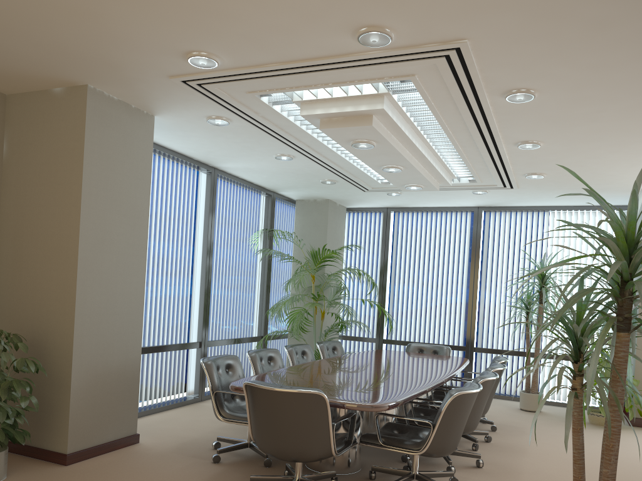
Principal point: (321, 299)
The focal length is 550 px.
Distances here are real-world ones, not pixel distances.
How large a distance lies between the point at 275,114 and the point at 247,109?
258 mm

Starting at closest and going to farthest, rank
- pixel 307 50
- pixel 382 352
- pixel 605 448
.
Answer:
1. pixel 605 448
2. pixel 307 50
3. pixel 382 352

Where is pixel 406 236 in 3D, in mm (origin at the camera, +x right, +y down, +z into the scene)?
(1470, -1080, 9498)

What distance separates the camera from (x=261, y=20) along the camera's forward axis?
319 centimetres

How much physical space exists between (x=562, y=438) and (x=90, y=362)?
5.12 metres

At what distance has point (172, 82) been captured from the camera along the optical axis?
4252 mm

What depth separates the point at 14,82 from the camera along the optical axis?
176 inches

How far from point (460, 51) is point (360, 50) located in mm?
621

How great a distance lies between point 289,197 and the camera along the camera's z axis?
9068 millimetres

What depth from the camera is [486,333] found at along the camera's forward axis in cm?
890

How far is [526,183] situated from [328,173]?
2508 millimetres

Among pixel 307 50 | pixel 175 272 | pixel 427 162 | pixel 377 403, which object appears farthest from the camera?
pixel 175 272

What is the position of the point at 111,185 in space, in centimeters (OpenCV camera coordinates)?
(-177, -96, 468)

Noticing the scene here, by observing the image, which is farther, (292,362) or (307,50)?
(292,362)

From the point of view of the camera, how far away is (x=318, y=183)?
7.80 m

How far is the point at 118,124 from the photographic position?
185 inches

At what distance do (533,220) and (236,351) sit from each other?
198 inches

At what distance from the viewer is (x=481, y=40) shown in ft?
10.7

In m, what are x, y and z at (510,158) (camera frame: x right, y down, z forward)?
(2.00, -1.49, 5.84)

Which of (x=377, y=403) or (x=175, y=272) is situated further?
(x=175, y=272)

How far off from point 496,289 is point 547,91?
5.23 meters

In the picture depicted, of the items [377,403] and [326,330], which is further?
[326,330]

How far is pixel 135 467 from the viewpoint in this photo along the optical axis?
4458mm
